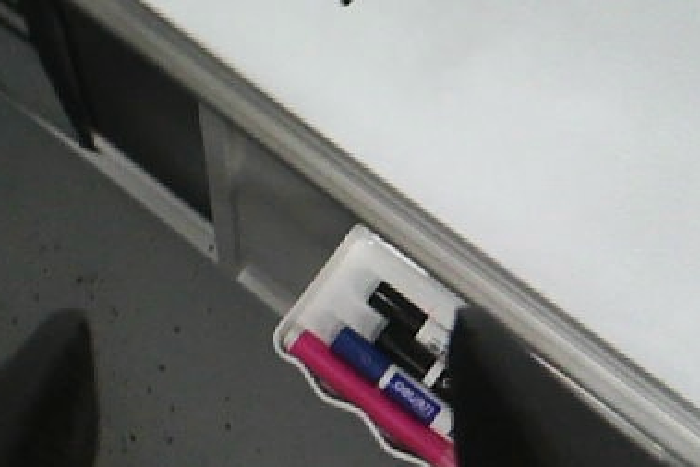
Prompt: Looking at the image, how far left or right of the fingertips is the marker at (351,347)?
Response: 4.0 cm to the right, roughly.

Prompt: Along the viewing direction, how far away is the marker at (351,347)?
Response: Looks like 47.5 cm.

